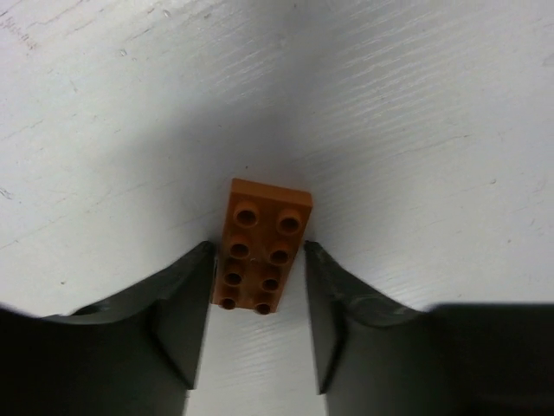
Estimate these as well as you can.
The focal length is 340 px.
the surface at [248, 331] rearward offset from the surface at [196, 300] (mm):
67
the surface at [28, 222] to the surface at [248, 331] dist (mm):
115
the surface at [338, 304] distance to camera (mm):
79
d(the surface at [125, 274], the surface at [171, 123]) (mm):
80
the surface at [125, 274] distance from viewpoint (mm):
158
